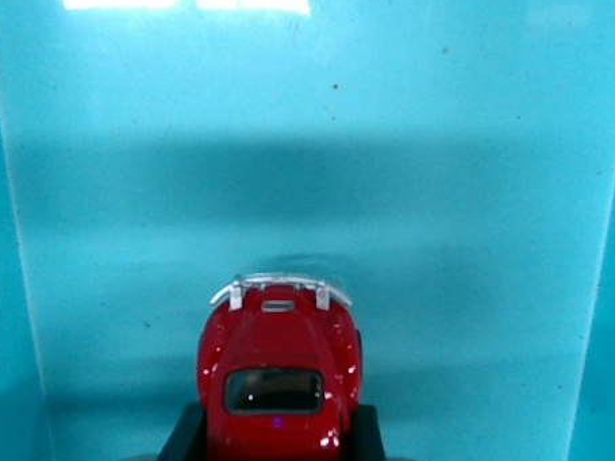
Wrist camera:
[request] Looking at this photo, is the surface at (170,441) or the surface at (389,411) farther from where the picture was taken?
[reply] The surface at (389,411) is the farther one.
[request] Where in the image do you see the red beetle toy, and how far from the camera (in mm)?
[reply] (280,426), 130 millimeters
